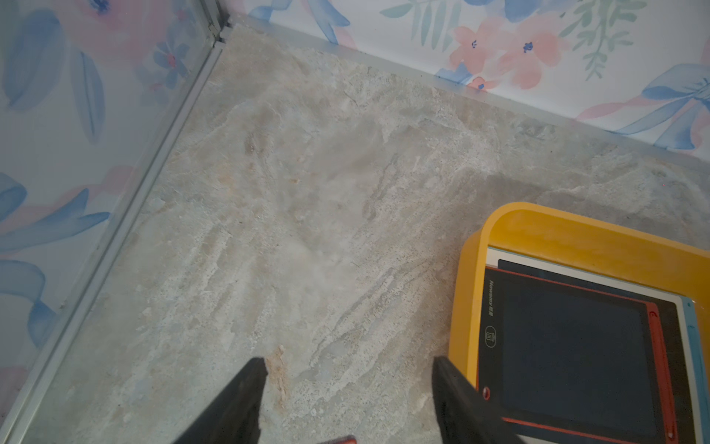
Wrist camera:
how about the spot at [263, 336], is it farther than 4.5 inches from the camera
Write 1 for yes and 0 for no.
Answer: 1
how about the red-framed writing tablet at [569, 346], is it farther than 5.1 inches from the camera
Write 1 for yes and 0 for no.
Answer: 1
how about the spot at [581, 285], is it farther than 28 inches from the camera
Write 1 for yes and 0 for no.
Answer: 0
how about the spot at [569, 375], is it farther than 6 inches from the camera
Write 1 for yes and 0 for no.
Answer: 1
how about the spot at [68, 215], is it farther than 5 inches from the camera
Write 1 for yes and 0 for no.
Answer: 1
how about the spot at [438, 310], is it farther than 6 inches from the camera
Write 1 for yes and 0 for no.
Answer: 1
